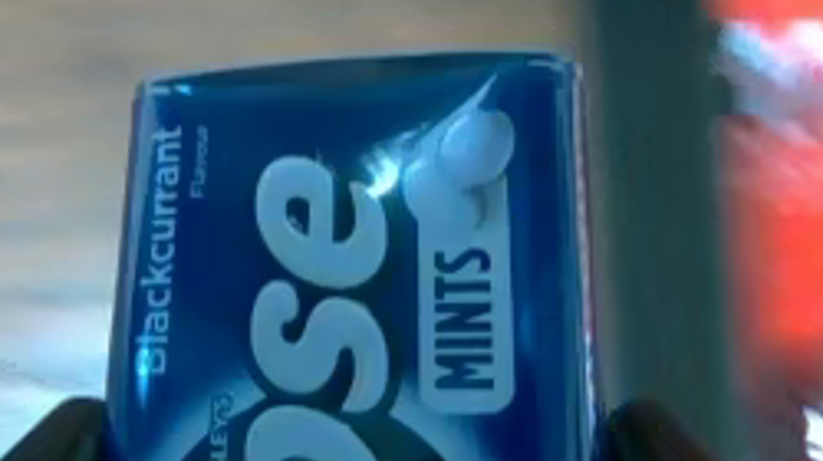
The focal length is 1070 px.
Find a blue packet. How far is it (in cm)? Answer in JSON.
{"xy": [350, 400], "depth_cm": 7.6}
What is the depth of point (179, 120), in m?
0.088
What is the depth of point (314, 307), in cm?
7.9
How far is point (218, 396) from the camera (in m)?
0.078
